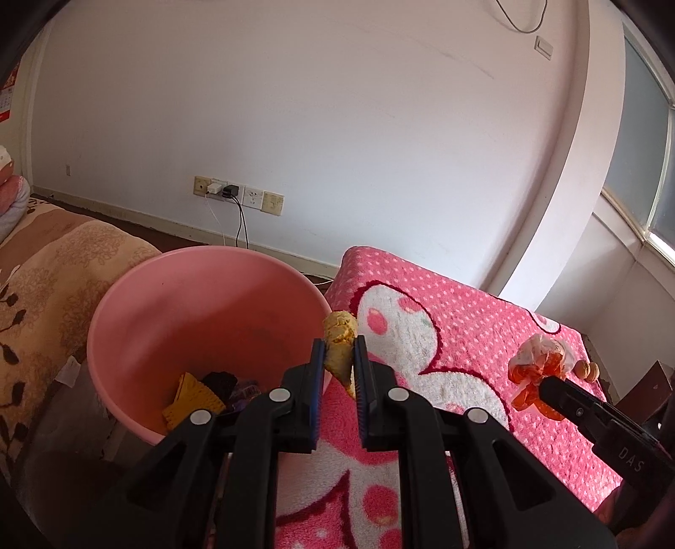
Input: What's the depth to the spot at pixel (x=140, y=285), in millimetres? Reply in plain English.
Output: From the viewpoint of this photo, the spot at pixel (x=140, y=285) is 209 mm away.
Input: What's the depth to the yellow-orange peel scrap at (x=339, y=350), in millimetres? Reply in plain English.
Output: From the viewpoint of this photo, the yellow-orange peel scrap at (x=339, y=350) is 115 mm away.
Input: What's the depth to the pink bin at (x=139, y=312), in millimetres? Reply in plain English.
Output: From the viewpoint of this photo, the pink bin at (x=139, y=312) is 212 mm away.
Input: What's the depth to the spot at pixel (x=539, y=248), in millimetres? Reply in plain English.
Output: From the viewpoint of this photo, the spot at pixel (x=539, y=248) is 810 mm away.
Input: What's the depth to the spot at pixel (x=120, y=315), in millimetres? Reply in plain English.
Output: From the viewpoint of this photo, the spot at pixel (x=120, y=315) is 182 mm away.
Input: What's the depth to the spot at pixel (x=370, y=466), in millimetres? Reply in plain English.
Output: From the viewpoint of this photo, the spot at pixel (x=370, y=466) is 149 mm away.
